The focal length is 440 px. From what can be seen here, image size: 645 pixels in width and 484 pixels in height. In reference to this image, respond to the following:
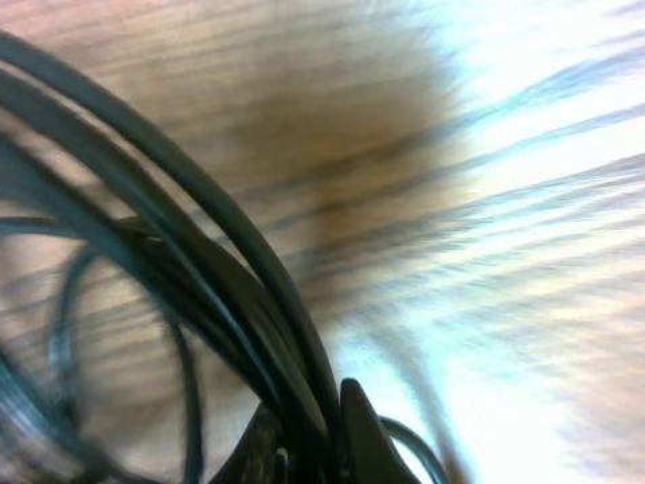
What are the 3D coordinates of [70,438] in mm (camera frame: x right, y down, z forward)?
(-87, 68, 151)

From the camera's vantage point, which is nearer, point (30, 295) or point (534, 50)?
point (534, 50)

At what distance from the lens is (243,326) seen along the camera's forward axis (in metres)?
0.108

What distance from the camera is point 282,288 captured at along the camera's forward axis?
0.111m

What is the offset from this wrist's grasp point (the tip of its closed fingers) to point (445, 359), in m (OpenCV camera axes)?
(0.032, -0.002, 0.023)

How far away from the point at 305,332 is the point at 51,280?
3.14 inches

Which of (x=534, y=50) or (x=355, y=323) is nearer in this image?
(x=534, y=50)

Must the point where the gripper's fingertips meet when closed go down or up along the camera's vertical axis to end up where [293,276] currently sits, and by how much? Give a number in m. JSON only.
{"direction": "up", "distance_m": 0.025}

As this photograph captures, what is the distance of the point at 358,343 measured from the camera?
0.394 feet

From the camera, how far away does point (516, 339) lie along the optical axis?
0.113 meters

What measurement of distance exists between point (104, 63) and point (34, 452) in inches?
5.37

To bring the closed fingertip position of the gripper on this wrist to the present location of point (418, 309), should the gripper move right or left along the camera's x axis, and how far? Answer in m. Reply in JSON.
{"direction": "right", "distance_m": 0.024}

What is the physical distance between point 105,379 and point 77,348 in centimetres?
1.3

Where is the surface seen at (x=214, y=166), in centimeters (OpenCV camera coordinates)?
(-2.7, -1.9, 11.2)

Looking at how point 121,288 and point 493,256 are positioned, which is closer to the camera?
point 493,256

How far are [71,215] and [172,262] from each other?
3.0 cm

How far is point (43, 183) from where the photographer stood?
0.378 feet

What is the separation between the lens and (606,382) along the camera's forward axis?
0.372 ft

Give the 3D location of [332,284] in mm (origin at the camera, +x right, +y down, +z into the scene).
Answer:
(3, 11, 116)

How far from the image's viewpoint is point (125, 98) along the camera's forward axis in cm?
11.0

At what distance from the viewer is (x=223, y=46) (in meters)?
0.103

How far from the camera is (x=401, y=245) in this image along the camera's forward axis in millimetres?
111

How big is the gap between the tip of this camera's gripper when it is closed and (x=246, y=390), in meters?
0.045

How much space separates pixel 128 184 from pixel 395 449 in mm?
86
